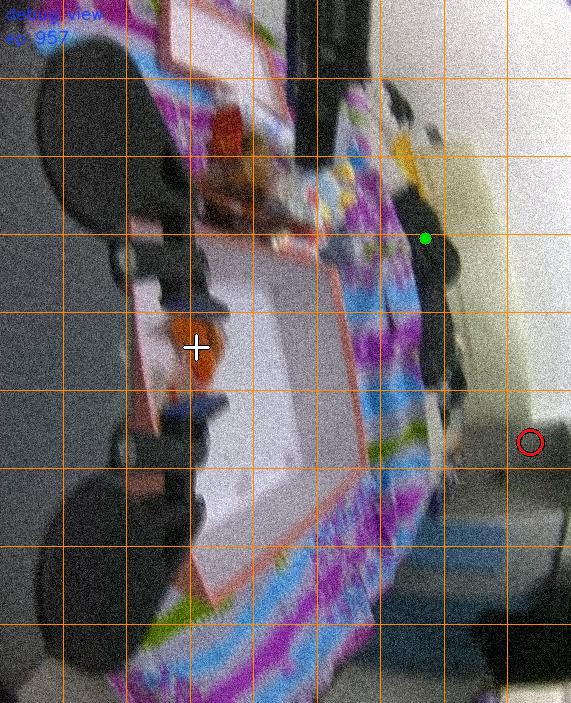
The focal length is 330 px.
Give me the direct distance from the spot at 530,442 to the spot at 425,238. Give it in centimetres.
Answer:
157.5 cm.
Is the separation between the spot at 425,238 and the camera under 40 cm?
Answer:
No.
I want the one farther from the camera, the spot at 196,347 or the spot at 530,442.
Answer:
The spot at 530,442.
